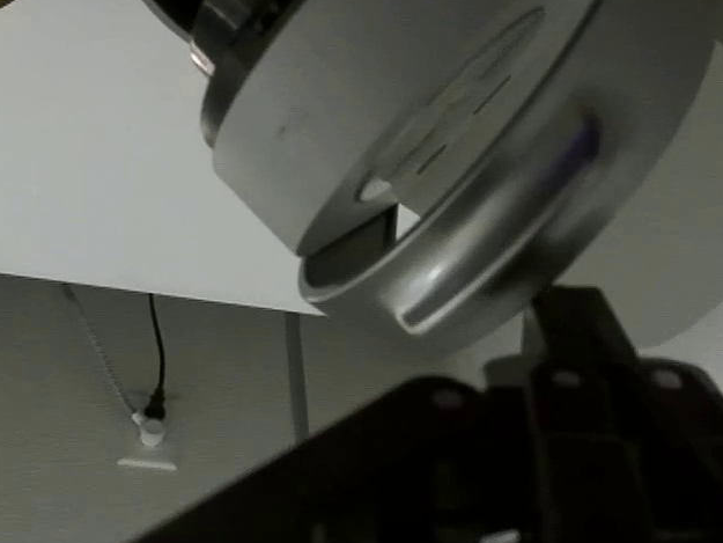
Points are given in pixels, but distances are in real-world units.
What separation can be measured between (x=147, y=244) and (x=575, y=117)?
0.557 m

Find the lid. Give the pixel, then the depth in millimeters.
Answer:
(397,48), 149 millimeters

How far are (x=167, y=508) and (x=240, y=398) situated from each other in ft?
0.570

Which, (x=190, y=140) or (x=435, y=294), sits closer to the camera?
(x=435, y=294)

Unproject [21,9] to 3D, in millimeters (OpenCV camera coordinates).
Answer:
(-210, -162, 538)

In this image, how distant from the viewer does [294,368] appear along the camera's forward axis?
2.740ft

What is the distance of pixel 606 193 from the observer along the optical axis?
5.69 inches

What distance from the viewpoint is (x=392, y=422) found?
115 mm

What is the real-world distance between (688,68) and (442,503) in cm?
9.0

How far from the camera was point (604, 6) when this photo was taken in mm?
147

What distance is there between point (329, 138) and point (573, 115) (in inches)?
1.75

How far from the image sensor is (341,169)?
0.517ft

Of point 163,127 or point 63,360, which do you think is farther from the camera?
point 63,360

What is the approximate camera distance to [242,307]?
1.220 m

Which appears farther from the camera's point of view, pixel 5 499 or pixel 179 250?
pixel 5 499

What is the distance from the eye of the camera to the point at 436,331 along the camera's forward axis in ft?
0.532

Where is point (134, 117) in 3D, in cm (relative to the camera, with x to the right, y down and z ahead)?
(-15.4, -10.6, 59.2)

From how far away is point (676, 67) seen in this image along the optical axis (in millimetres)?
150
